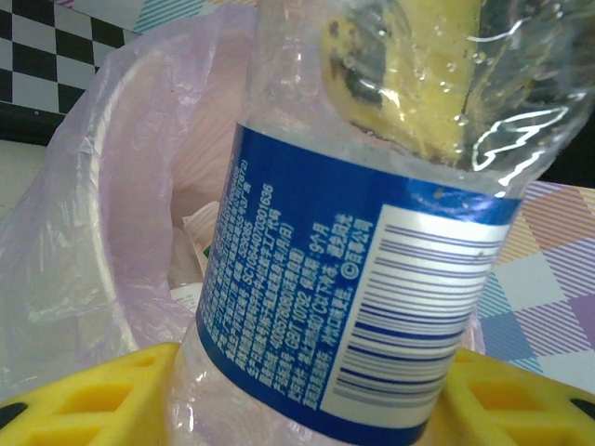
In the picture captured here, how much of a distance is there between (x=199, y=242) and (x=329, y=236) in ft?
0.922

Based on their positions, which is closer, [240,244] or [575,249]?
[240,244]

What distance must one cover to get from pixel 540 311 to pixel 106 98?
0.744 metres

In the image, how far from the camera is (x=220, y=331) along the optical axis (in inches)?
2.81

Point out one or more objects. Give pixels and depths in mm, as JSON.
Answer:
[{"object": "checkerboard", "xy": [37, 65], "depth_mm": 393}]

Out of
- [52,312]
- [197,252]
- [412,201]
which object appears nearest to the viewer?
[412,201]

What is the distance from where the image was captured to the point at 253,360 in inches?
2.65

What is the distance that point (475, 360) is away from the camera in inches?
3.14

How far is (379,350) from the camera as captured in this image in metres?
0.061

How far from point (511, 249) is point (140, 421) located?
72.8cm

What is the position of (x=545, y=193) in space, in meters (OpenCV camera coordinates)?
(0.427, -0.052, 0.610)

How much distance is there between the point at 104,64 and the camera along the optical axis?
0.458 feet

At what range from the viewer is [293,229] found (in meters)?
0.063

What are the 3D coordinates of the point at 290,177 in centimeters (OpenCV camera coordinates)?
(0.0, -0.8, 6.3)

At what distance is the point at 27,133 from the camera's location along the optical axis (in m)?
0.382

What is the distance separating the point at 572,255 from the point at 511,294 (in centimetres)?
11.9

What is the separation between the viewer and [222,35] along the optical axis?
0.193 m

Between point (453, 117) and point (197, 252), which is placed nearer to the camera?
point (453, 117)
